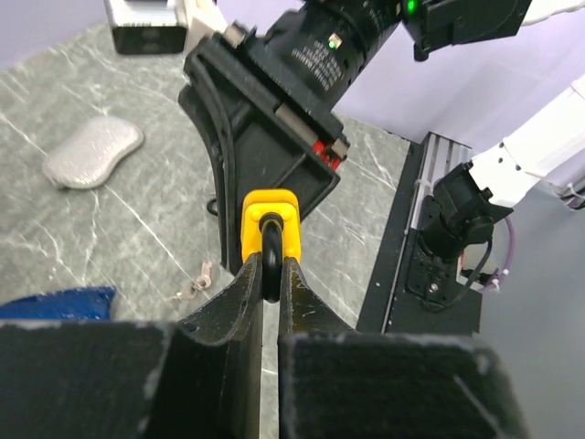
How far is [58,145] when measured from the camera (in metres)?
0.538

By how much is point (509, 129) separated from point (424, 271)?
0.372m

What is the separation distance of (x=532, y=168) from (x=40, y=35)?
2.703 ft

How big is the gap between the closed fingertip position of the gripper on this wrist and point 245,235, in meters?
0.019

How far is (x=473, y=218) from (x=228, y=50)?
1.247 feet

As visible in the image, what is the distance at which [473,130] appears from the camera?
70.7cm

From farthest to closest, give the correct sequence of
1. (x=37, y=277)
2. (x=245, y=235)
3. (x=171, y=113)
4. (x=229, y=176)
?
(x=171, y=113), (x=37, y=277), (x=229, y=176), (x=245, y=235)

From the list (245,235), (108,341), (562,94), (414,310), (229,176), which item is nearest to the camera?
(108,341)

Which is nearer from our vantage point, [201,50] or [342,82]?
[201,50]

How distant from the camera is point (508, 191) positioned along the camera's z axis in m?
0.410

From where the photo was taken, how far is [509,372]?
1.493ft

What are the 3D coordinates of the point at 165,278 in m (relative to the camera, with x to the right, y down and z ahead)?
(-0.157, 0.071, 0.448)

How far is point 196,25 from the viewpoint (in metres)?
0.189

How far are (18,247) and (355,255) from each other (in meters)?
0.438

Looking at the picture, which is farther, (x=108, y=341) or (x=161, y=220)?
(x=161, y=220)

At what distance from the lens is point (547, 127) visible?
1.223ft

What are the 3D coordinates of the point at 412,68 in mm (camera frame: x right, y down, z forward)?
(225, -285, 658)

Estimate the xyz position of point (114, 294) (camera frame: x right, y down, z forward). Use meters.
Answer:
(-0.203, 0.083, 0.409)

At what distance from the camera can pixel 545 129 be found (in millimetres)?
374

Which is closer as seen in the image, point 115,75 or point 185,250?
point 185,250

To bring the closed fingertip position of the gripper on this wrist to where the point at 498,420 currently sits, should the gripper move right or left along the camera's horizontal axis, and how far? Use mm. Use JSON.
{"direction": "right", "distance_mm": 24}

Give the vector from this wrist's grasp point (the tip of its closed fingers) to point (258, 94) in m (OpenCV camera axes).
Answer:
(-0.011, -0.082, 0.031)

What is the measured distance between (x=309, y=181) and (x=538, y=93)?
2.027ft

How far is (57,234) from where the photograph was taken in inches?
17.89

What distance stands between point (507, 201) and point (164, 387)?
1.543 feet

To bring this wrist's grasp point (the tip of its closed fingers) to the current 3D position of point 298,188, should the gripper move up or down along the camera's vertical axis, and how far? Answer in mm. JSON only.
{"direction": "up", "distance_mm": 36}

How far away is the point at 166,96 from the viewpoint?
2.140ft
